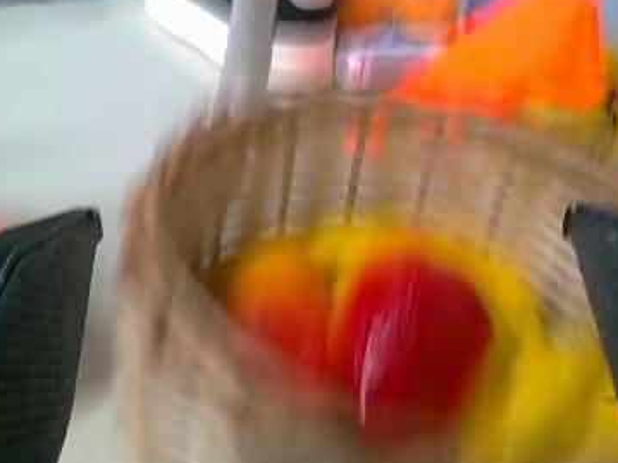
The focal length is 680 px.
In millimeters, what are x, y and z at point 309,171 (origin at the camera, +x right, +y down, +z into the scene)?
(0, -28, 312)

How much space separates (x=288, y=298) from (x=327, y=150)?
0.276 feet

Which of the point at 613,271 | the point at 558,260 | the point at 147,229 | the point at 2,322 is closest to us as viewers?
the point at 2,322

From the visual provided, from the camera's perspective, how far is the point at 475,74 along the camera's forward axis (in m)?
0.45

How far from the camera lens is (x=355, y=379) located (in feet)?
0.72

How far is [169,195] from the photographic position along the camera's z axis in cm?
23.0

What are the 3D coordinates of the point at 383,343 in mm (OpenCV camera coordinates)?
(23, 35, 218)

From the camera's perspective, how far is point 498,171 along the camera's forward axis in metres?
0.31

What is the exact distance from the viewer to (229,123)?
26.7 centimetres

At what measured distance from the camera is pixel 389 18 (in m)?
0.62

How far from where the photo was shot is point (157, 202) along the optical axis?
0.704 ft

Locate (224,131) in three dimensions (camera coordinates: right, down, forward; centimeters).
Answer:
(-3.3, -3.9, 26.5)

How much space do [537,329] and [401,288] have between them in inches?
2.78

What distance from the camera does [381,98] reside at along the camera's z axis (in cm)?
30.7

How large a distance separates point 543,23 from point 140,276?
371 mm

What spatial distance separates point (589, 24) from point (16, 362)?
1.534 feet

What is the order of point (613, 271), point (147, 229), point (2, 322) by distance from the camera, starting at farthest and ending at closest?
point (147, 229) → point (613, 271) → point (2, 322)

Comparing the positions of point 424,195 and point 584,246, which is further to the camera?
point 424,195

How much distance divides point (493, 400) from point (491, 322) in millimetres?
28

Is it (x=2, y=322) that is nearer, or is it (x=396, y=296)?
(x=2, y=322)

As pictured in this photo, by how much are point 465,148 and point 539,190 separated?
0.04 meters

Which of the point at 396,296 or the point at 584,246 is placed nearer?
the point at 584,246

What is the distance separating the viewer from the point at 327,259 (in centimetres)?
29.6
